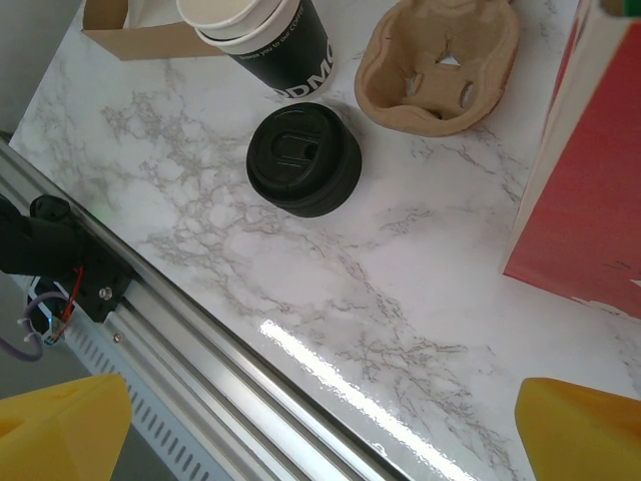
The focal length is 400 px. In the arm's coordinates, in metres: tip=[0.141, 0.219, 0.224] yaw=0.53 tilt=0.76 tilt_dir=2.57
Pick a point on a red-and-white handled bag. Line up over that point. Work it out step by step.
Red-and-white handled bag: pixel (591, 199)
Spot straight below the gripper: (440, 358)
Offset right in the image ≈ 0.061 m
Offset up in the image ≈ 0.043 m
Image right, in the arm's axes = (cos(yaw), sin(yaw)) = (cos(0.53), sin(0.53)) = (0.863, 0.506)
Image up, in the arm's axes = (-sin(yaw), cos(yaw)) = (-0.506, 0.863)
Move = offset right * image right + offset up * image up = 0.061 * (0.863, 0.506) + 0.043 * (-0.506, 0.863) = (0.031, 0.068) m
New position = tip + move = (0.141, 0.219) + (0.031, 0.068) = (0.172, 0.287) m
Distance to move = sqrt(0.031^2 + 0.068^2) = 0.075 m
Lined up already (within 0.02 m)? 0.075 >= 0.02, so no
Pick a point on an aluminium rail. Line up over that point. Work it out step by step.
Aluminium rail: pixel (200, 342)
Spot straight below the gripper: (440, 358)
Offset right in the image ≈ -0.217 m
Offset up in the image ≈ 0.009 m
Image right, in the arm's axes = (cos(yaw), sin(yaw)) = (cos(0.53), sin(0.53)) = (0.863, 0.506)
Image up, in the arm's axes = (-sin(yaw), cos(yaw)) = (-0.506, 0.863)
Move = offset right * image right + offset up * image up = -0.217 * (0.863, 0.506) + 0.009 * (-0.506, 0.863) = (-0.192, -0.102) m
New position = tip + move = (0.141, 0.219) + (-0.192, -0.102) = (-0.051, 0.117) m
Distance to move = sqrt((-0.192)^2 + (-0.102)^2) = 0.217 m
Lined up already (within 0.02 m)? 0.217 >= 0.02, so no
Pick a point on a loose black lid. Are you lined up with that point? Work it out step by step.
Loose black lid: pixel (304, 160)
Spot straight below the gripper: (440, 358)
Offset right in the image ≈ -0.085 m
Offset up in the image ≈ 0.145 m
Image right, in the arm's axes = (cos(yaw), sin(yaw)) = (cos(0.53), sin(0.53)) = (0.863, 0.506)
Image up, in the arm's axes = (-sin(yaw), cos(yaw)) = (-0.506, 0.863)
Move = offset right * image right + offset up * image up = -0.085 * (0.863, 0.506) + 0.145 * (-0.506, 0.863) = (-0.147, 0.082) m
New position = tip + move = (0.141, 0.219) + (-0.147, 0.082) = (-0.006, 0.301) m
Distance to move = sqrt((-0.147)^2 + 0.082^2) = 0.168 m
Lined up (within 0.02 m)? 0.168 >= 0.02, so no
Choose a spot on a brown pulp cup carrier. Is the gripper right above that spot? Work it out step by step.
Brown pulp cup carrier: pixel (437, 60)
Spot straight below the gripper: (440, 358)
Offset right in the image ≈ 0.014 m
Offset up in the image ≈ 0.233 m
Image right, in the arm's axes = (cos(yaw), sin(yaw)) = (cos(0.53), sin(0.53)) = (0.863, 0.506)
Image up, in the arm's axes = (-sin(yaw), cos(yaw)) = (-0.506, 0.863)
Move = offset right * image right + offset up * image up = 0.014 * (0.863, 0.506) + 0.233 * (-0.506, 0.863) = (-0.106, 0.208) m
New position = tip + move = (0.141, 0.219) + (-0.106, 0.208) = (0.035, 0.427) m
Distance to move = sqrt((-0.106)^2 + 0.208^2) = 0.233 m
Lined up (within 0.02 m)? 0.233 >= 0.02, so no
